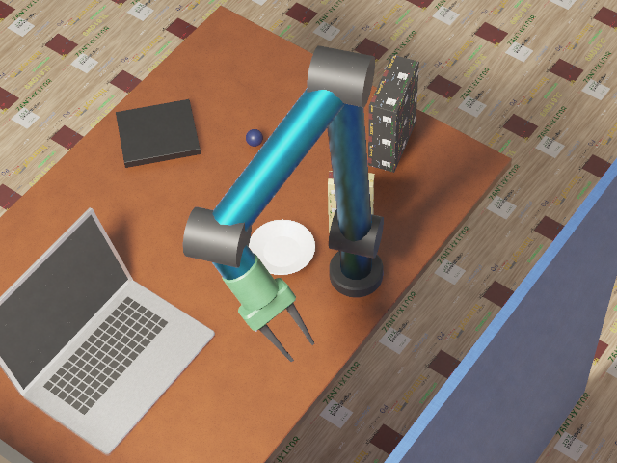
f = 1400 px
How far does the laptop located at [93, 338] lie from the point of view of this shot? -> 2.89 m
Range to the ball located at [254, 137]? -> 3.15 m
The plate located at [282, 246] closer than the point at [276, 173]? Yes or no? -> No
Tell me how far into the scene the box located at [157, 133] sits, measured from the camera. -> 3.18 m
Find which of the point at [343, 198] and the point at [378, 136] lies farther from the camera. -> The point at [378, 136]
